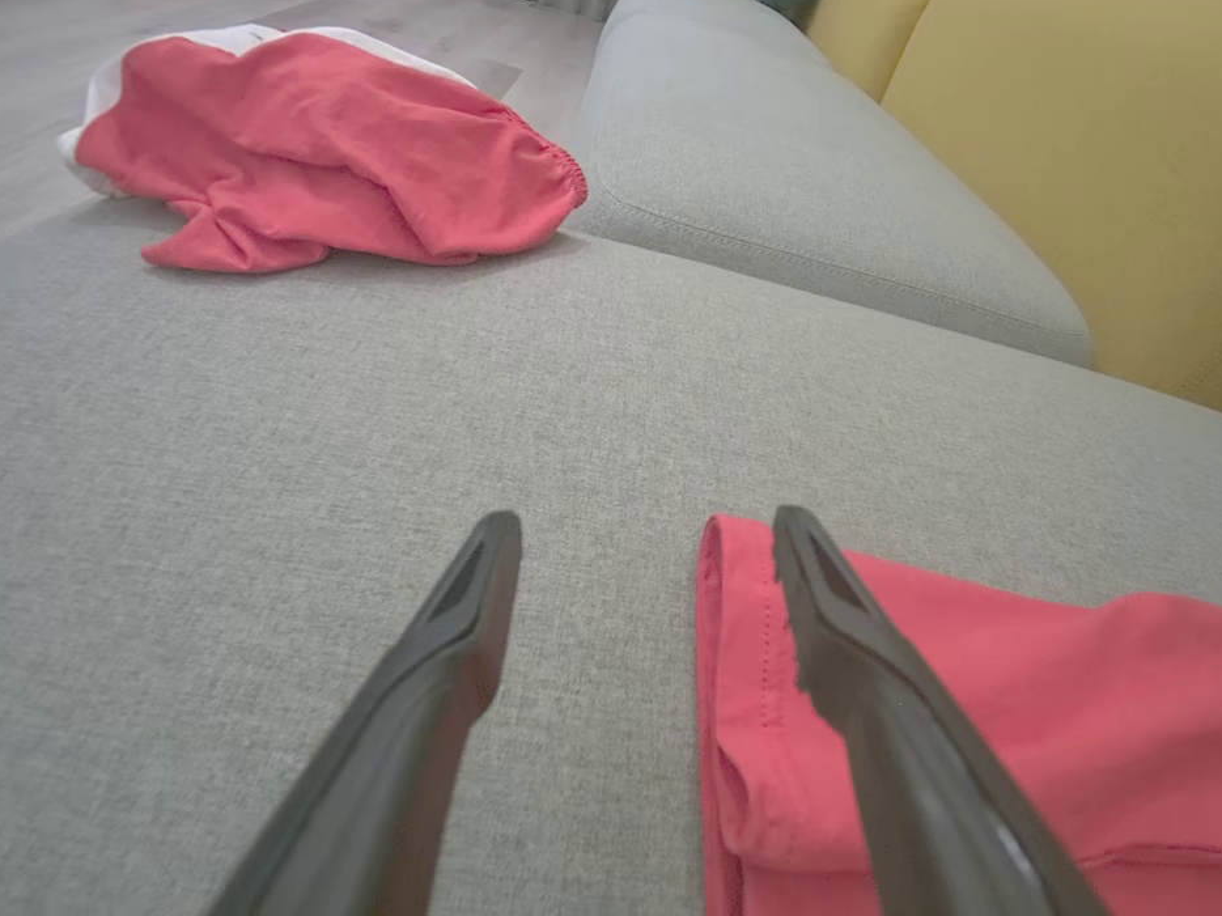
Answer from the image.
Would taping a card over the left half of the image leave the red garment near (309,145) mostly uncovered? no
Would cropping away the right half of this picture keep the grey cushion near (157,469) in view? yes
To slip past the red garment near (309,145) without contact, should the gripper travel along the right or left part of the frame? right
